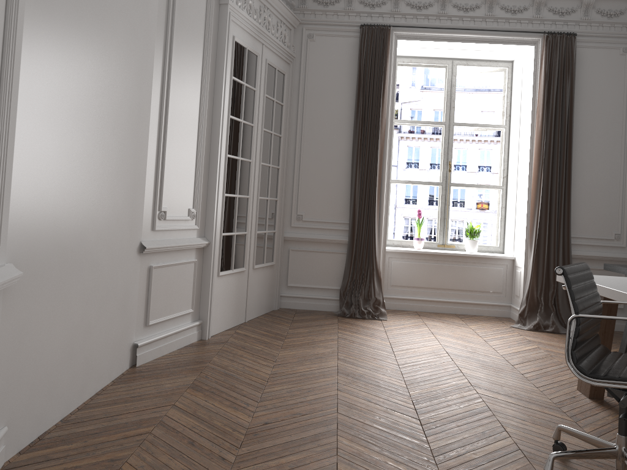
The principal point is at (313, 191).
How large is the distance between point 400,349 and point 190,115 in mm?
2497

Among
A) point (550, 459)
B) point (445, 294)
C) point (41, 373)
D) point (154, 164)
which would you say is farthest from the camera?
point (445, 294)

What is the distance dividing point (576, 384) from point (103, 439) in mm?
3047

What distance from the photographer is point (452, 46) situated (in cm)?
619

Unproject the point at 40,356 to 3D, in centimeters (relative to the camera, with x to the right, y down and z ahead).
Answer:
(-122, 74, 242)

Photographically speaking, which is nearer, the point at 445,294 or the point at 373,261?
the point at 373,261

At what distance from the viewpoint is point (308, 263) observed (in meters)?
5.90

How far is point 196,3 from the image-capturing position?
13.5 feet

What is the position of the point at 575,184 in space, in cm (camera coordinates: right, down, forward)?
(281, -7, 580)

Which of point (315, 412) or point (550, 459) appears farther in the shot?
point (315, 412)

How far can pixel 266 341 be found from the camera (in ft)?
14.4

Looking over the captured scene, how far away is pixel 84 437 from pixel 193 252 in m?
1.88

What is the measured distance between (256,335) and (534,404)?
2250mm

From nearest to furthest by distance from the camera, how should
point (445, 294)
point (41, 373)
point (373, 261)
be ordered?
point (41, 373)
point (373, 261)
point (445, 294)

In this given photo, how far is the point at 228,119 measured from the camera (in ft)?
14.9

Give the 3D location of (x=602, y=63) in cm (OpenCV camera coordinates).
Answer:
(312, -137, 583)

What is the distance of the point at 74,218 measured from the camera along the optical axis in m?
2.66

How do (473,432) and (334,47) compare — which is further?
(334,47)

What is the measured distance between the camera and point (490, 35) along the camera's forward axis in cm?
585

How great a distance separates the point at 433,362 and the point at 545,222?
2.39 metres

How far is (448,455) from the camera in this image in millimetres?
2504

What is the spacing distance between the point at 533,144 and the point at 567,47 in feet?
3.56

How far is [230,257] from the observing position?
472cm
